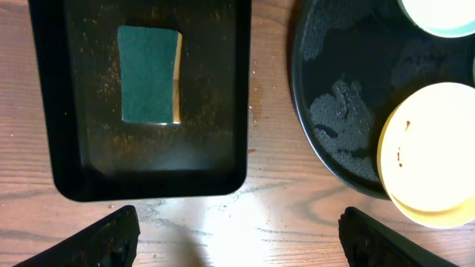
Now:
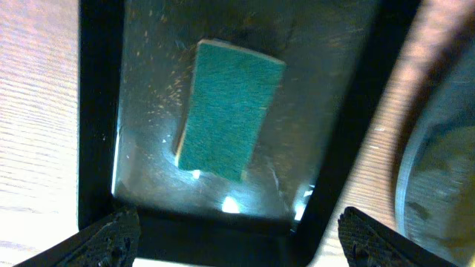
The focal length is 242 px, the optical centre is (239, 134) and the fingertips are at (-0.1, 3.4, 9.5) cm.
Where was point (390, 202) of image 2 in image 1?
[300, 128]
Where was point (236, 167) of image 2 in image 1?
[167, 111]
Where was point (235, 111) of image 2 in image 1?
[155, 71]
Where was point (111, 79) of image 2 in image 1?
[64, 72]
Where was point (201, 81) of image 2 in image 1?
[125, 53]
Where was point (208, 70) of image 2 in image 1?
[127, 44]
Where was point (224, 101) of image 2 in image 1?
[145, 66]
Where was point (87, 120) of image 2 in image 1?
[51, 104]
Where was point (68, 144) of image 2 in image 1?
[40, 131]
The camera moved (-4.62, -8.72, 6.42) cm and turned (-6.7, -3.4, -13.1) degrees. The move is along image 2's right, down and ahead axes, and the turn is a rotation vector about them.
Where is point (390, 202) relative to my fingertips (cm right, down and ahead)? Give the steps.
Match in image 1: (300, 128)
Lens distortion: small
Corrected for the turn = (300, 128) rotated by (6.7, 3.4, 13.1) degrees = (319, 115)
Disparity in y = 115 − 202 = -87 px
Pixels from centre = 115 − 134 = -19 px
Depth = (focal length × move down − pixels from centre × move ahead) / disparity = (242 × (-8.72) − (-19) × 6.42) / (-87) = (-2110.24 − (-121.98)) / (-87) = -1988.26 / (-87) = 22.9 cm
Right of the camera = (x − centre x) × depth / focal length = (390 − 239) × 22.9 / 242 = 14.3 cm
Down from the camera = (y − centre y) × depth / focal length = (202 − 134) × 22.9 / 242 = 6.4 cm
Offset = (right, down, depth) − fingertips = (14.3, 6.4, 22.9) − (-0.1, 3.4, 9.5) = (14.4, 3.0, 13.4) cm
If I closed now, would that point be between the fingertips? no
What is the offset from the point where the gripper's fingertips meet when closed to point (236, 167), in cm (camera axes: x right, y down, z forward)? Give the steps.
Match in image 1: (167, 111)
Lens distortion: small
Corrected for the turn = (167, 111) rotated by (6.7, 3.4, 13.1) degrees = (191, 68)
Disparity in y = 68 − 167 = -99 px
Pixels from centre = 68 − 134 = -66 px
Depth = (focal length × move down − pixels from centre × move ahead) / disparity = (242 × (-8.72) − (-66) × 6.42) / (-99) = (-2110.24 − (-423.72)) / (-99) = -1686.52 / (-99) = 17.0 cm
Right of the camera = (x − centre x) × depth / focal length = (236 − 239) × 17.0 / 242 = -0.2 cm
Down from the camera = (y − centre y) × depth / focal length = (167 − 134) × 17.0 / 242 = 2.3 cm
Offset = (right, down, depth) − fingertips = (-0.2, 2.3, 17.0) − (-0.1, 3.4, 9.5) = (-0.1, -1.1, 7.5) cm
If I closed now, would that point be between the fingertips? no
